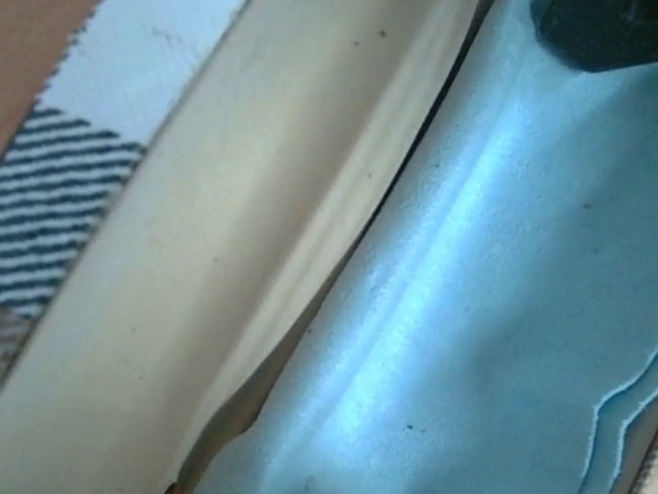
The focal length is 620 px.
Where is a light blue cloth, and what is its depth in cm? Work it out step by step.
Location: (518, 301)
Opposite edges: (360, 245), (635, 413)
Apparent span = √((635 − 360)² + (413 − 245)²) = 322 px
Real span ≈ 5.7 cm
Distance = focal length × real span / apparent span = 620 × 5.7 / 322 = 11.0 cm
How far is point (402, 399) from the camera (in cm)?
11.3
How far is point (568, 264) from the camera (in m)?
0.116
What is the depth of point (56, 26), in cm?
12.6
